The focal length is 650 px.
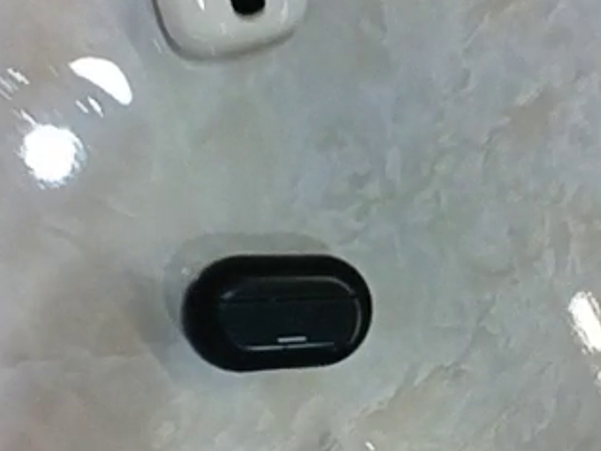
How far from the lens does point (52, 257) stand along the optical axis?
211 millimetres

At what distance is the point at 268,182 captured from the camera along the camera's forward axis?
23.7 centimetres

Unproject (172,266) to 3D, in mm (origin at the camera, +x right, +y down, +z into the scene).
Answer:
(-45, 14, 225)

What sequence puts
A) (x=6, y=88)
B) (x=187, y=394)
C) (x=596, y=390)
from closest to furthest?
(x=6, y=88) < (x=187, y=394) < (x=596, y=390)

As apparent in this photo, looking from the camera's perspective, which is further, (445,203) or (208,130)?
(445,203)

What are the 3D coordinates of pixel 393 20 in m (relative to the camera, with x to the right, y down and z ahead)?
(0.038, -0.084, 0.255)

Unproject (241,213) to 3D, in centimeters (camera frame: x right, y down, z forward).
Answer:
(-2.1, -0.4, 23.4)

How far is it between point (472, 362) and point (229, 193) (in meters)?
0.126

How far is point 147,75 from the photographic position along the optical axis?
0.222 meters

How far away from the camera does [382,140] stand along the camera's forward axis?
0.253 m

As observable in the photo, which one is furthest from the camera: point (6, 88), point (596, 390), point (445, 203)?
point (596, 390)

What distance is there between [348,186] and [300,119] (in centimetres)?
3.1

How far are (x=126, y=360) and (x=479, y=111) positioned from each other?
0.175 meters

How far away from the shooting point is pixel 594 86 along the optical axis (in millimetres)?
294

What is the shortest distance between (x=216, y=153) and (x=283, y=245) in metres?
0.041

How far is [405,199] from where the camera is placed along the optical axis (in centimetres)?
25.7

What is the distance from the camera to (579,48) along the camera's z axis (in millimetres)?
291

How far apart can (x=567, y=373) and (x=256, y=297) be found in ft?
0.548

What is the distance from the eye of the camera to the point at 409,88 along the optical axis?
25.8 centimetres

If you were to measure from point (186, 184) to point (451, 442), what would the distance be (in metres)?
0.155

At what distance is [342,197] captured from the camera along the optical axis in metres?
0.247

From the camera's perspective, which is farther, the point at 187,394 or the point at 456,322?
the point at 456,322
